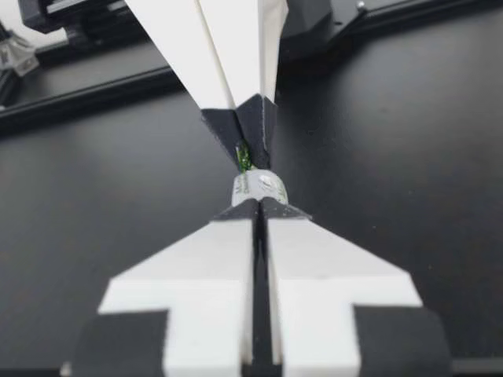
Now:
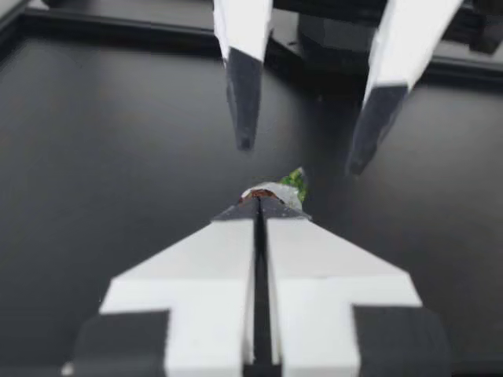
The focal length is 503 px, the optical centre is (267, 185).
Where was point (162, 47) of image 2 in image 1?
[122, 101]
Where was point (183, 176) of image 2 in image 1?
[174, 213]
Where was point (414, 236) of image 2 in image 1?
[407, 186]
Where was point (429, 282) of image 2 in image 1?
[434, 226]
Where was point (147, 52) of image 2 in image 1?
[110, 111]
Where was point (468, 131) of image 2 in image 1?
[430, 66]
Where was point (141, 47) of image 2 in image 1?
[103, 109]
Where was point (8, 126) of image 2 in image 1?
[5, 228]
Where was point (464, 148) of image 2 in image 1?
[430, 84]
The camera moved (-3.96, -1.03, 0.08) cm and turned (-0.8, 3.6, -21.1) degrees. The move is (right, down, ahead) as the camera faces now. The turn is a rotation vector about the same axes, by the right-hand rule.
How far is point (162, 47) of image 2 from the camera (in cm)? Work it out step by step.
Match in image 1: (122, 101)
Lens distortion: small
With the camera's turn undone = (122, 101) rotated by (0.8, -3.6, 21.1) degrees = (130, 39)
Disparity in x = 130 − 162 = -32 px
Pixels from centre = 130 − 267 = -137 px
Depth = (focal length × move right − pixels from centre × move ahead) / disparity = (503 × (-3.96) − (-137) × 0.08) / (-32) = (-1991.88 − (-10.96)) / (-32) = -1980.92 / (-32) = 61.9 cm
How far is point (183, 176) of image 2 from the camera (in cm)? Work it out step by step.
Match in image 1: (174, 213)
Lens distortion: small
With the camera's turn undone = (174, 213) rotated by (0.8, -3.6, 21.1) degrees = (139, 165)
Disparity in x = 139 − 183 = -44 px
Pixels from centre = 139 − 267 = -128 px
Depth = (focal length × move right − pixels from centre × move ahead) / disparity = (503 × (-3.96) − (-128) × 0.08) / (-44) = (-1991.88 − (-10.24)) / (-44) = -1981.64 / (-44) = 45.0 cm
